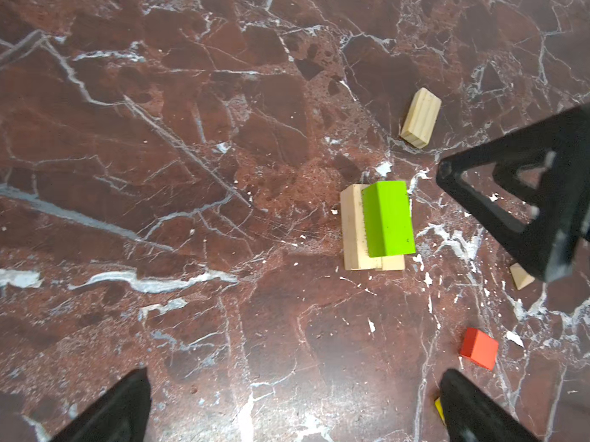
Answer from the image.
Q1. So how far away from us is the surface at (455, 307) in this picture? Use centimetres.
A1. Around 31.8 centimetres

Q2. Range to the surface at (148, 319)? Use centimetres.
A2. Around 23.4 centimetres

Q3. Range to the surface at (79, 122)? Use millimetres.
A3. Around 243 millimetres

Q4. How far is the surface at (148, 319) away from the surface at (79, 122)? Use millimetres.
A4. Around 165 millimetres

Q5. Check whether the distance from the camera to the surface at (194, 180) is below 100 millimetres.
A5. No

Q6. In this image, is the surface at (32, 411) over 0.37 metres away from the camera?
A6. No

